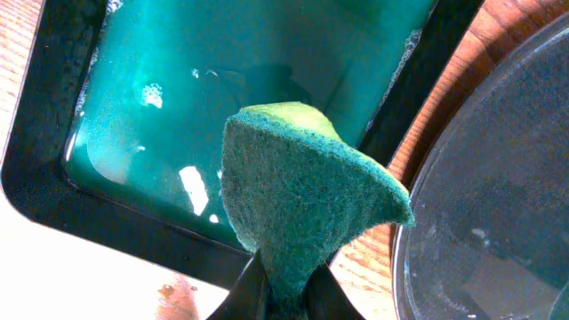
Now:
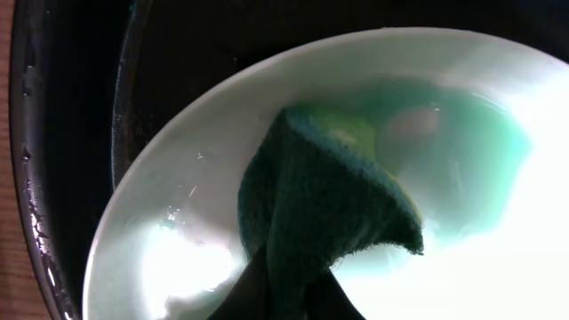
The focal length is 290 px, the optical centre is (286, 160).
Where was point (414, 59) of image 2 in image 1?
out of view
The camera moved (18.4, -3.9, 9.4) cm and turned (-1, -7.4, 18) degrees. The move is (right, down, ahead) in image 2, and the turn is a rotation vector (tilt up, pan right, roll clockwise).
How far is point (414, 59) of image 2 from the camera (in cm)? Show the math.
Match in image 1: out of view, so can't triangulate
Depth: about 8.0 cm
